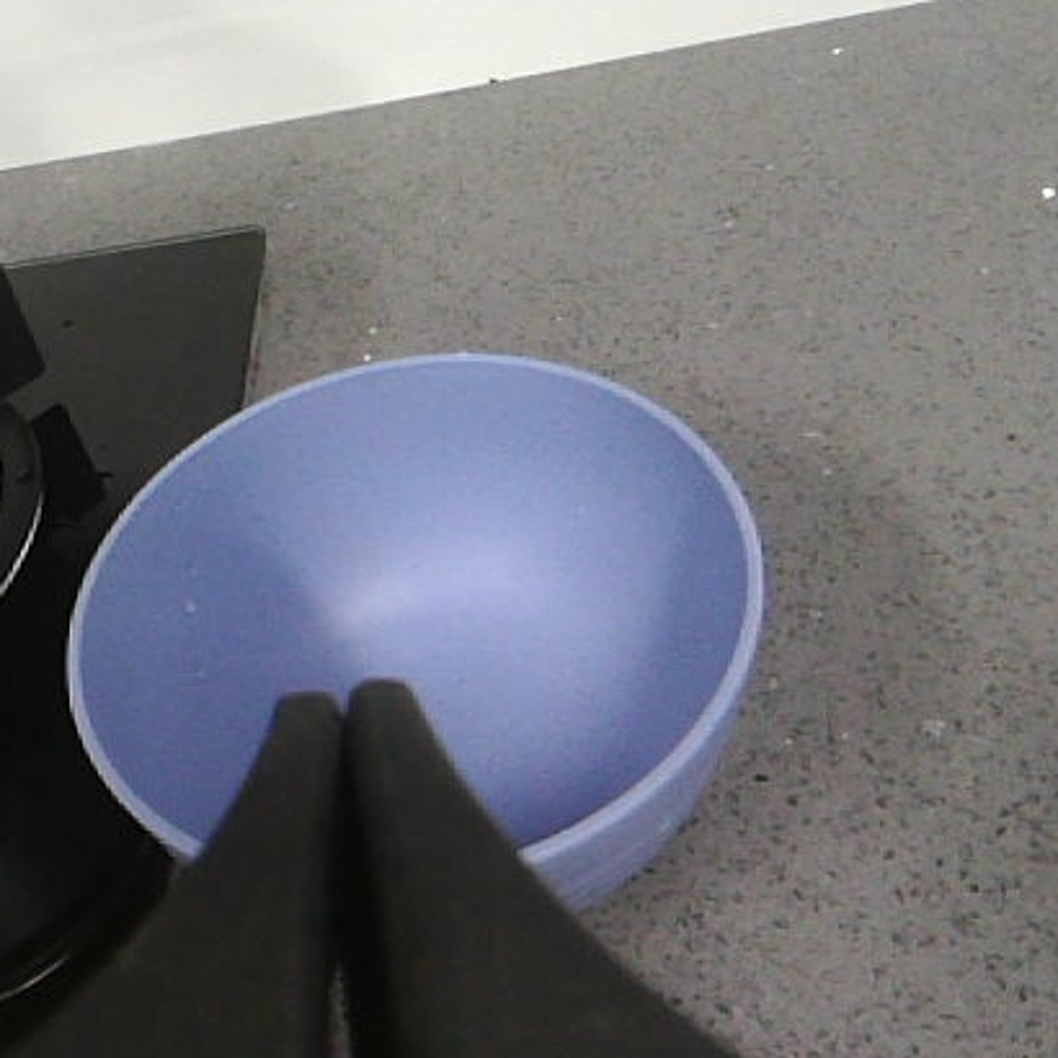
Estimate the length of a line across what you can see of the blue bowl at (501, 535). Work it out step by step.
Real size ≈ 14.7 cm
Edges: (91, 573), (751, 659)
Apparent size = √((751 - 91)² + (659 - 573)²) = 666 px
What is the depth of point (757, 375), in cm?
40.7
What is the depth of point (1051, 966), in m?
0.26
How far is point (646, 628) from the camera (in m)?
0.32
